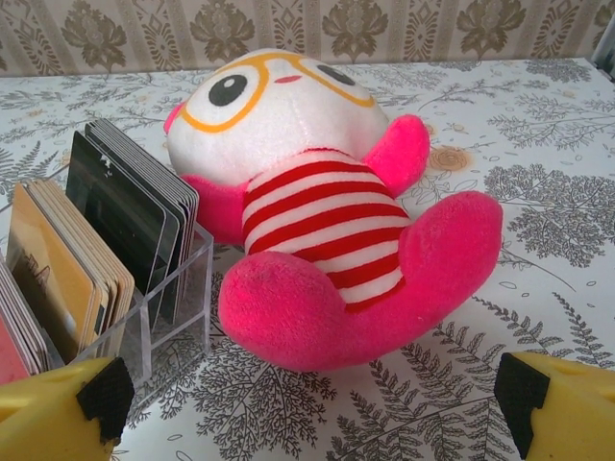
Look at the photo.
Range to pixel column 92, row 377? It's 7.9 cm away.
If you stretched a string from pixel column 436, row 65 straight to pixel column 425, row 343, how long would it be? ~30.1 cm
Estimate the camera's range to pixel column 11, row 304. 14.0 cm from the camera.
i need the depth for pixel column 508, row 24 38.8 cm or so.
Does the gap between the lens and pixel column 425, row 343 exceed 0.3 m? No.
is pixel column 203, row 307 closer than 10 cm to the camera No.
